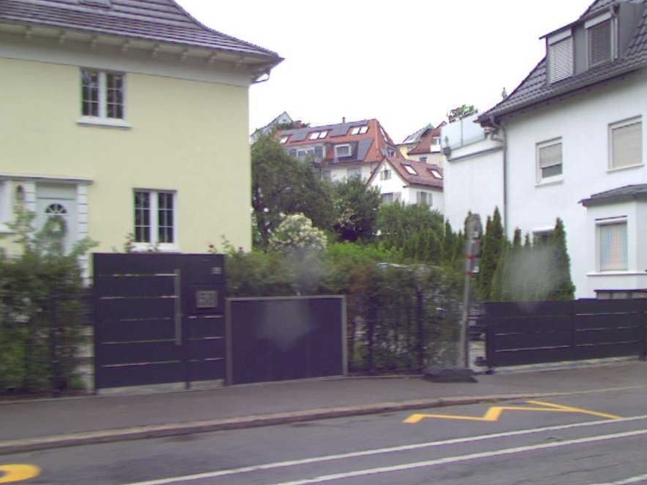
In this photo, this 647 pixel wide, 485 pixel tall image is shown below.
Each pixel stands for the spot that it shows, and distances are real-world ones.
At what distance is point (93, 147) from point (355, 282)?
9.18 m

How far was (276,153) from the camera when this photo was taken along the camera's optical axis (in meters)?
29.1

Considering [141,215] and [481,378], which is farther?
[141,215]

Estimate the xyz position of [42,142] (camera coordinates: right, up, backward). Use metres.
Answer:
(-6.74, 2.28, -17.39)

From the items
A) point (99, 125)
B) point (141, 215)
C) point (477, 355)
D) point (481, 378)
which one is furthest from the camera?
point (141, 215)

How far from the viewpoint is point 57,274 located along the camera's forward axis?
9.53 m

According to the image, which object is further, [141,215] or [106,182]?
[141,215]

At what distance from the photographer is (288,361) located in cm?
1086

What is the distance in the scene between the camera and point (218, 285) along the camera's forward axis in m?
10.3

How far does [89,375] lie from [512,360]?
805 cm

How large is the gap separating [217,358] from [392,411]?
8.87 feet

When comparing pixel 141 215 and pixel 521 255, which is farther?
pixel 141 215

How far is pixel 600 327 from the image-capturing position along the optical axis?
14679mm

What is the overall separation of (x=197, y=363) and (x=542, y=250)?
11.1 metres

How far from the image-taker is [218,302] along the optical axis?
33.7 ft

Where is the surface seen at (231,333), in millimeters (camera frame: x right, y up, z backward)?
(-1335, -1267, -10432)

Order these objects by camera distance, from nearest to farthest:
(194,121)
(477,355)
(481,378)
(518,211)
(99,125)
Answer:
(481,378) → (477,355) → (99,125) → (194,121) → (518,211)

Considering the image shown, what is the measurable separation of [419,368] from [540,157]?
14.5m

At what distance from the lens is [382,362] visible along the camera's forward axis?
12427 mm

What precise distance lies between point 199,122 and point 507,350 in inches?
404

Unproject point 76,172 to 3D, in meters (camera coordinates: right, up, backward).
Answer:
(-6.01, 1.63, -17.65)

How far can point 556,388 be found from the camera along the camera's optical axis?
11.0m

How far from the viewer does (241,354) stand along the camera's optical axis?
34.2ft
